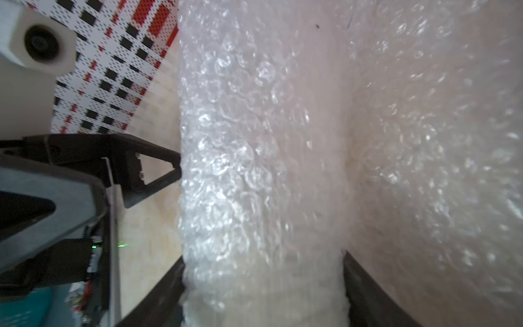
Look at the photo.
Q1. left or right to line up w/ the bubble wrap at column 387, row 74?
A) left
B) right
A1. B)

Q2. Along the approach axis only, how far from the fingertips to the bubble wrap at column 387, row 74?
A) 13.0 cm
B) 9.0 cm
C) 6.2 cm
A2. C)

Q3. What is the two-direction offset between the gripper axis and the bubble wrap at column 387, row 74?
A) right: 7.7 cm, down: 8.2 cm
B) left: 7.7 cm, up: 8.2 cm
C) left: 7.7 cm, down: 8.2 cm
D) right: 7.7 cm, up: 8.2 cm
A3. D)

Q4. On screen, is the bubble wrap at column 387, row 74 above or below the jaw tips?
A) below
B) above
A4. B)

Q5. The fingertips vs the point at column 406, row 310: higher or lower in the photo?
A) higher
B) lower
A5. A)

